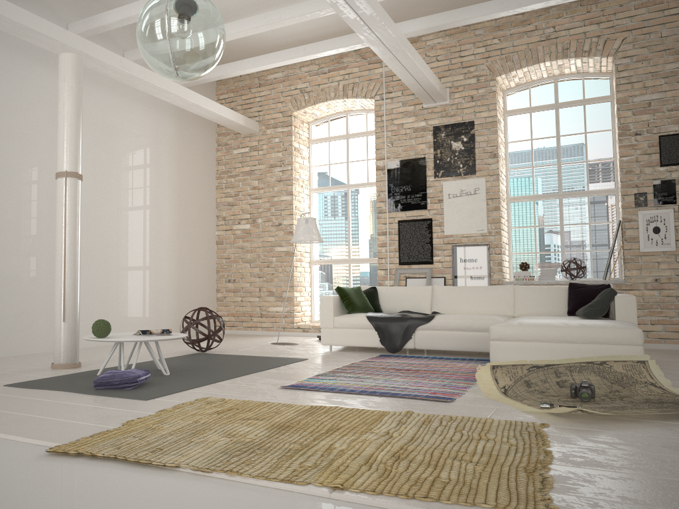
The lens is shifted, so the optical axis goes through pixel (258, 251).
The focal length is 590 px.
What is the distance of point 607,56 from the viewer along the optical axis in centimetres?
766

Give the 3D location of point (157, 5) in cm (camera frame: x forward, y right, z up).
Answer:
(312, -53, 130)

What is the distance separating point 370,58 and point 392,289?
392 centimetres

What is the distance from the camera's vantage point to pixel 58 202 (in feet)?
19.0

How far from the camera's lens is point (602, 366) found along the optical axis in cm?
427

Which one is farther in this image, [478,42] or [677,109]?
[478,42]

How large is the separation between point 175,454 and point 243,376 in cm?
245

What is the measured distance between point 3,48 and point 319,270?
5.93m

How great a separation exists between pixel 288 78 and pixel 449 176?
328 centimetres

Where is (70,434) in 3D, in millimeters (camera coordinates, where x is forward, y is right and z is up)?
(3044, -965, -943)

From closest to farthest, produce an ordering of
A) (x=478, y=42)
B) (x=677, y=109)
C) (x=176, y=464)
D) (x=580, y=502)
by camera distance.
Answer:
(x=580, y=502)
(x=176, y=464)
(x=677, y=109)
(x=478, y=42)

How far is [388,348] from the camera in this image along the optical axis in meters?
6.74

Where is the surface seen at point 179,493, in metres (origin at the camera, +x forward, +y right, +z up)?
(2.20, -0.29, -0.90)

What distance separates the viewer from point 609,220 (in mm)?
8160

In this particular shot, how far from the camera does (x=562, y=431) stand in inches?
119

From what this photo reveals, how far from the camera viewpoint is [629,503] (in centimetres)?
201

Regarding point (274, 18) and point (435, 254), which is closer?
point (274, 18)

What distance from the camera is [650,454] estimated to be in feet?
8.55

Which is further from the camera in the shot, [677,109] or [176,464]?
[677,109]

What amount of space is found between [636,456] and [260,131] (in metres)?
8.39

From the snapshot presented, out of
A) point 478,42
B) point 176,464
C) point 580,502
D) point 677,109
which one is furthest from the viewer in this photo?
point 478,42

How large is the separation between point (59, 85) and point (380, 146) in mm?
5072

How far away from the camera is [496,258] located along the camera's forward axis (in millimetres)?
8206
